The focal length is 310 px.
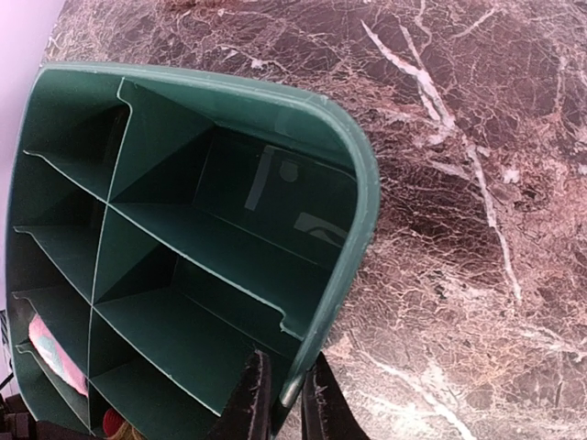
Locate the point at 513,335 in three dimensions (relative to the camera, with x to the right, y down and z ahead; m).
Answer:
(0.116, 0.059, 0.123)

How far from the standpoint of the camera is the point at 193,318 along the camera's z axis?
175 mm

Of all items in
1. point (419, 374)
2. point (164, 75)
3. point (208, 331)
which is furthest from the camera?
point (208, 331)

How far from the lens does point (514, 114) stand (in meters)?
0.121

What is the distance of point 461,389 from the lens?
0.133 metres

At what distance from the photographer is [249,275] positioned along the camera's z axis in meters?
0.121

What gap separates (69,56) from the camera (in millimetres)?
286

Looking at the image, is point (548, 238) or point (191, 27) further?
point (191, 27)

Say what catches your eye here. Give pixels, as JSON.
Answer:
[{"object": "green bin", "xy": [358, 165]}]

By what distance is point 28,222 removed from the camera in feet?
0.579

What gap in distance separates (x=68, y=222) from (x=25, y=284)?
6.2cm

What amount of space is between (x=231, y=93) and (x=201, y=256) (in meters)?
0.065

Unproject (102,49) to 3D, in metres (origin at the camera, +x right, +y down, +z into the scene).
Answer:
(-0.187, -0.175, 0.251)

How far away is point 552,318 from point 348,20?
196 millimetres

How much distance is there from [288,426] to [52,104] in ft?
0.866

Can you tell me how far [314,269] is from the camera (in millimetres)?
157

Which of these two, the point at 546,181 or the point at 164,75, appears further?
the point at 546,181

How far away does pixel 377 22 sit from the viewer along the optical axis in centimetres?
14.7
